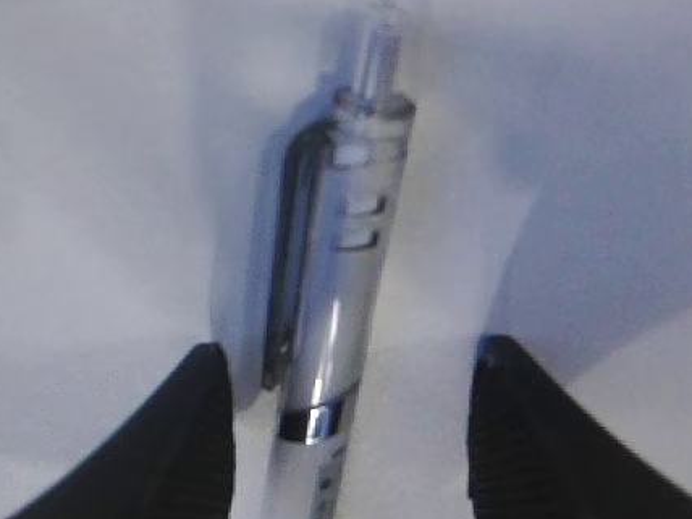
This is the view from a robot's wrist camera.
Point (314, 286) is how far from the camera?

Roughly 10.8 cm.

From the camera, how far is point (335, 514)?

Roughly 13.8 cm.

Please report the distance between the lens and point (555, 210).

Roughly 10.7 cm.

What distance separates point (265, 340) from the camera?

Roughly 11.9 cm.

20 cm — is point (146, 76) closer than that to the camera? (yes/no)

Yes.

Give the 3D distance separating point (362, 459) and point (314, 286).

Roughly 3.8 cm.

